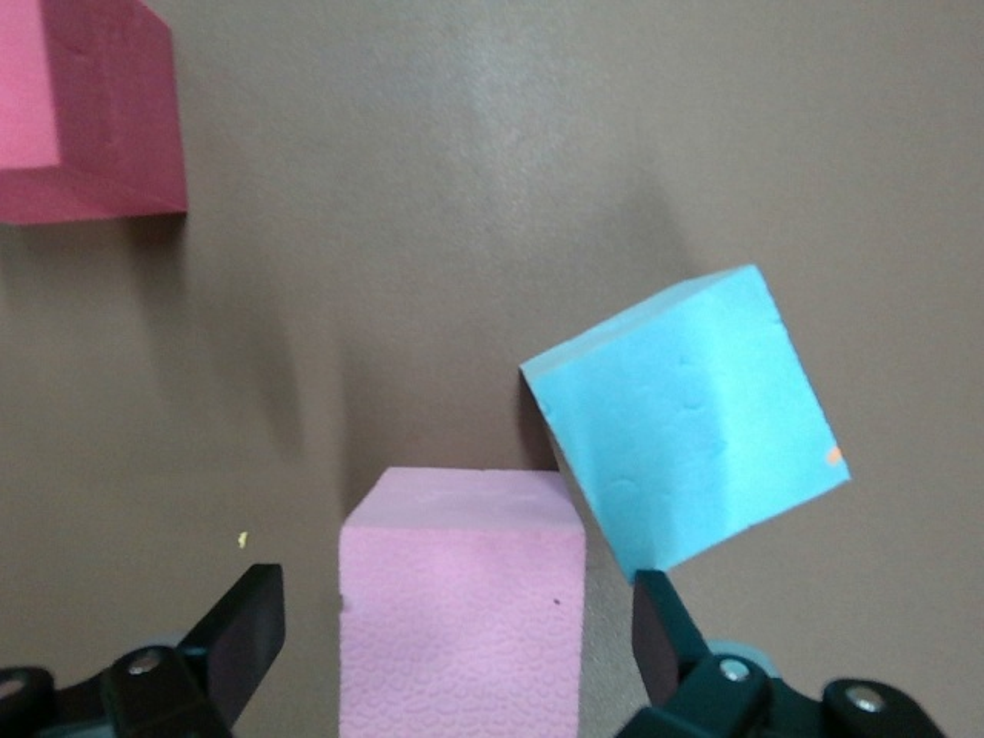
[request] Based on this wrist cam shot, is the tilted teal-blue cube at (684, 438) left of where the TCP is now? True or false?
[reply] False.
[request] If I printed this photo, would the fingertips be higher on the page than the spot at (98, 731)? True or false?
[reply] True.
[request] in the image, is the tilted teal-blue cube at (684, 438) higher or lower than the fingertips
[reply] Higher.
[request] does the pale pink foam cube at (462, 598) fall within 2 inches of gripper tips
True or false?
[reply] True.
